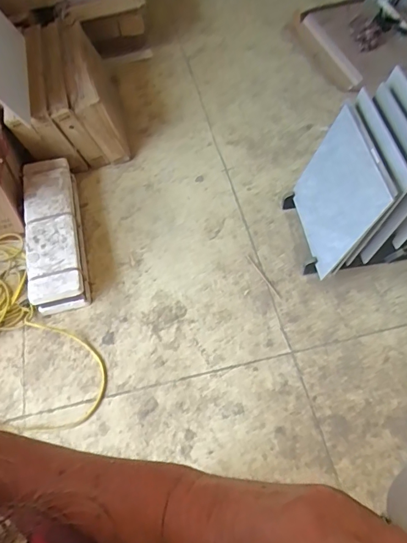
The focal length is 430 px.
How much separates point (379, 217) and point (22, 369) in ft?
3.951

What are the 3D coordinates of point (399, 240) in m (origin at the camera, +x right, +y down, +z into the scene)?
(0.610, -0.097, 1.334)

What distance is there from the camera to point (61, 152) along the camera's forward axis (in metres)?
1.692

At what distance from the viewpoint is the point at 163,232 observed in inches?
63.36

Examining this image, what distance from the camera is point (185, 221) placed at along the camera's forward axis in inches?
63.87

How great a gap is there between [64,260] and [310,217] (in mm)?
854

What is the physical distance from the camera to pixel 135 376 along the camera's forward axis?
53.48 inches

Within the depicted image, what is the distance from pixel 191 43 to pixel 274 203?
86.2 cm

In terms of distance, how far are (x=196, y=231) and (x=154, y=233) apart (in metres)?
0.158

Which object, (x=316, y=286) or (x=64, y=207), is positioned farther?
(x=64, y=207)

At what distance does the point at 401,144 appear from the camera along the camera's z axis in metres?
1.163

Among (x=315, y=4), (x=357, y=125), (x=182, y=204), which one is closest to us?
(x=357, y=125)

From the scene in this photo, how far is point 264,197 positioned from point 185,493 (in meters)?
1.480

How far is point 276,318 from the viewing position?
1.411 m

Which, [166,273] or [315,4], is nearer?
[166,273]

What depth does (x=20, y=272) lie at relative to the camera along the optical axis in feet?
5.300

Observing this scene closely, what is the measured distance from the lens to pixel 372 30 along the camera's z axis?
1.919m

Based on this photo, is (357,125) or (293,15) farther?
(293,15)

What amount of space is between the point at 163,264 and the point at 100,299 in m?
0.253

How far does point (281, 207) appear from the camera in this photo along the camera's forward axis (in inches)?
63.41

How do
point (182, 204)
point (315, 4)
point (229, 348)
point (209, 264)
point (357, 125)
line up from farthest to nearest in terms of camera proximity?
point (315, 4) > point (182, 204) > point (209, 264) > point (229, 348) > point (357, 125)

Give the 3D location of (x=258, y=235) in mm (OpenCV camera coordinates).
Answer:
(203, -130, 1571)

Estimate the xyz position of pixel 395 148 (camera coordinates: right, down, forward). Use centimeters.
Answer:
(52.3, -33.5, 116.7)
